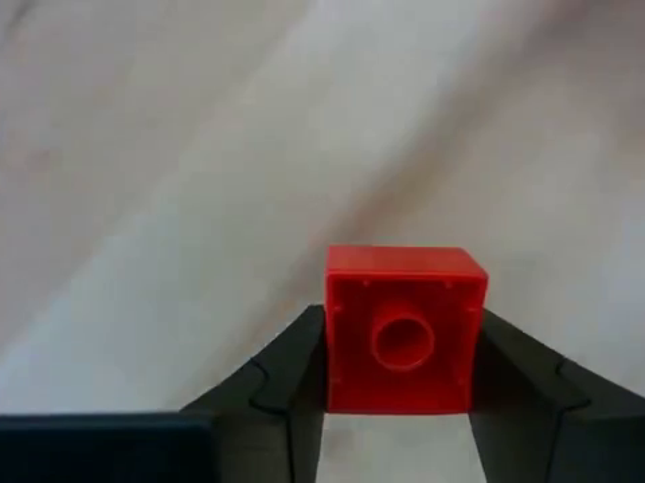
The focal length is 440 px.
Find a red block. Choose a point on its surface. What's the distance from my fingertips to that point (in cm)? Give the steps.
Where the fingertips would meet: at (394, 321), depth ≈ 11.0 cm
Red block: at (406, 290), depth ≈ 8.6 cm
Forward = object depth - fingertip depth = 8.6 - 11.0 = -2.4 cm
Right of the fingertips ≈ 0.0 cm
Down from the fingertips ≈ -1.0 cm
Distance = sqrt(forward^2 + right^2 + down^2) = sqrt((-2.4)^2 + 0.0^2 + (-1.0)^2) = 2.6 cm
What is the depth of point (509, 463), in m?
0.074
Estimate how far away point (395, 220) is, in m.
0.126
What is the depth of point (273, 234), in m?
0.121
